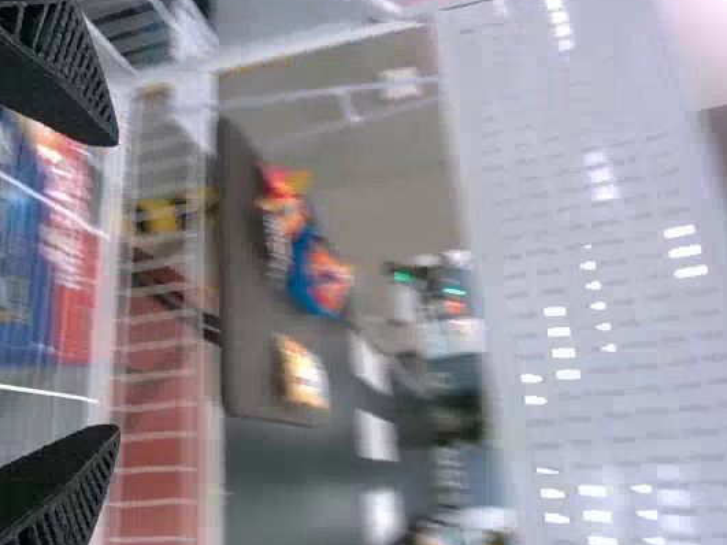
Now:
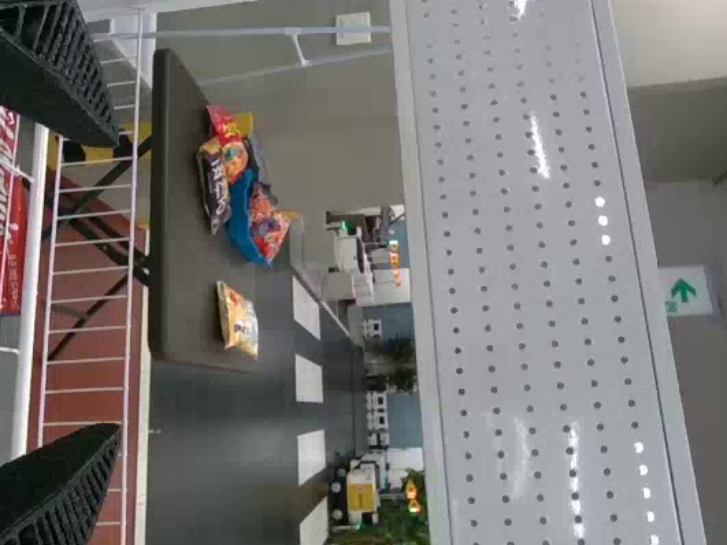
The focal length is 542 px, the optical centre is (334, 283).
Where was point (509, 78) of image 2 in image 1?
[571, 109]
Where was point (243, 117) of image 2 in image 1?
[299, 174]
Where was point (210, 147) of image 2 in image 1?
[264, 203]
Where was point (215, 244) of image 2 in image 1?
[278, 299]
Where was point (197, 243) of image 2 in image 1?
[260, 298]
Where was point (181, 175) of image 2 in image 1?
[242, 235]
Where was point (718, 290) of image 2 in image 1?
out of view
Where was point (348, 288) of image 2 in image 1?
[411, 340]
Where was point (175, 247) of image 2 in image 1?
[239, 304]
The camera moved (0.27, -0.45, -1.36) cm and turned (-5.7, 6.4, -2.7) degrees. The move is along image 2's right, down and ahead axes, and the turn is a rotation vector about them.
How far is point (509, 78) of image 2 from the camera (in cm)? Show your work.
In image 1: (571, 109)
Lens distortion: small
Corrected for the turn = (571, 109) rotated by (5.7, -6.4, 2.7) degrees = (518, 66)
Disparity in y = 66 - 78 = -12 px
Pixels from centre = 66 - 283 = -217 px
Depth = (focal length * move down - pixels from centre * move ahead) / disparity = (542 * (-0.45) - (-217) * (-1.36)) / (-12) = (-243.9 - 295.12) / (-12) = -539.02 / (-12) = 44.9 cm
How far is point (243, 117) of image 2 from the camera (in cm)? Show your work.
In image 1: (299, 174)
Lens distortion: small
Corrected for the turn = (299, 174) rotated by (5.7, -6.4, 2.7) degrees = (242, 112)
Disparity in y = 112 - 117 = -5 px, too small to triangulate
Estimated depth ≈ 183.0 cm
